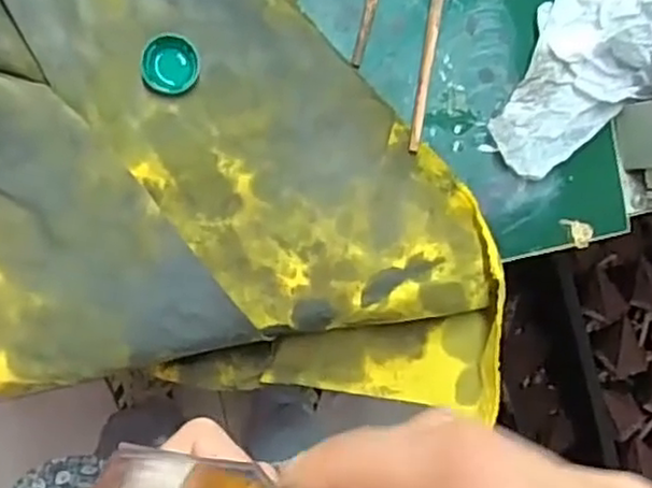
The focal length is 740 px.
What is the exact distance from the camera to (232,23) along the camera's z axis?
1.383ft

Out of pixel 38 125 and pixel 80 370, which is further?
pixel 80 370

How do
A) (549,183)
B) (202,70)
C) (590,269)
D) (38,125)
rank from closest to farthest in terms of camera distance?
(38,125) → (202,70) → (549,183) → (590,269)

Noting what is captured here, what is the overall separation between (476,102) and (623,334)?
56.6 centimetres

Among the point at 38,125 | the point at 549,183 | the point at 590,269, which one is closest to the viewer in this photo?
the point at 38,125

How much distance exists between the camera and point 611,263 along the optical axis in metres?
0.93

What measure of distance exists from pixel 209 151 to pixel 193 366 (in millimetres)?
170

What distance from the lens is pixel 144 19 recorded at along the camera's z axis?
0.41 meters

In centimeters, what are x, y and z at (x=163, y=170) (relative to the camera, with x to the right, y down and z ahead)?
(-9.4, -4.2, 42.4)

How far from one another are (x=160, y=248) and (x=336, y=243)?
10.5cm

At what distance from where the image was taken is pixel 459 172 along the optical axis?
0.46 metres

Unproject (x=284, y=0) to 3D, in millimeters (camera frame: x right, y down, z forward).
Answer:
(-24, -138, 422)

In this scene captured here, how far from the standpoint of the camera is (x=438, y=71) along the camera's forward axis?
45.3cm

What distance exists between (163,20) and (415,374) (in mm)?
282

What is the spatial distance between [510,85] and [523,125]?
0.03m

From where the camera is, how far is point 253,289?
44.5cm

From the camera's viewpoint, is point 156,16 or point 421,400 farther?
point 421,400

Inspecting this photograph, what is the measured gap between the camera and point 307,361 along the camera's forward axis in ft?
1.70

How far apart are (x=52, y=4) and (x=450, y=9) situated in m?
0.23

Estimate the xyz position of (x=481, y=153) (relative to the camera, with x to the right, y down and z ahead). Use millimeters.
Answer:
(95, -56, 463)

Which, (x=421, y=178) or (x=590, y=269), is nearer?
(x=421, y=178)

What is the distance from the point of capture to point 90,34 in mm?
412

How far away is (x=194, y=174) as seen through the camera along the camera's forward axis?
431 millimetres
